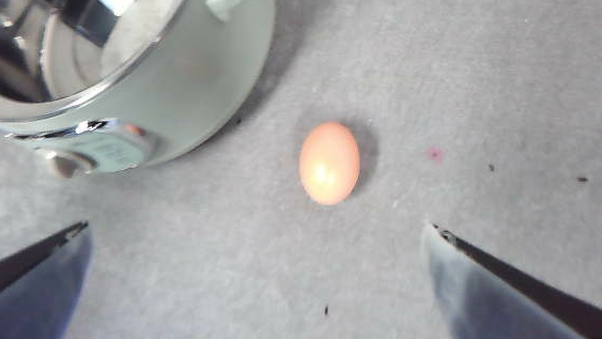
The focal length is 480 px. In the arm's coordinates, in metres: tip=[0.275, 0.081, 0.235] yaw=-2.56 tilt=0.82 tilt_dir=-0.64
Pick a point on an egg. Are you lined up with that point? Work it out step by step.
Egg: at (329, 163)
Going straight down, the gripper lands at: (376, 296)
Gap right in the image: about -0.020 m
Gap up in the image: about 0.084 m
Image right, in the arm's axes = (cos(yaw), sin(yaw)) = (cos(-2.56), sin(-2.56)) = (-0.836, -0.549)
Image up, in the arm's axes = (-sin(yaw), cos(yaw)) = (0.549, -0.836)
Move = gap right * image right + gap up * image up = -0.020 * (-0.836, -0.549) + 0.084 * (0.549, -0.836) = (0.063, -0.059) m
Goal = tip + move = (0.275, 0.081) + (0.063, -0.059) = (0.338, 0.022) m
Distance to move = sqrt(0.063^2 + (-0.059)^2) = 0.086 m
Lined up (within 0.02 m)? 0.086 >= 0.02, so no
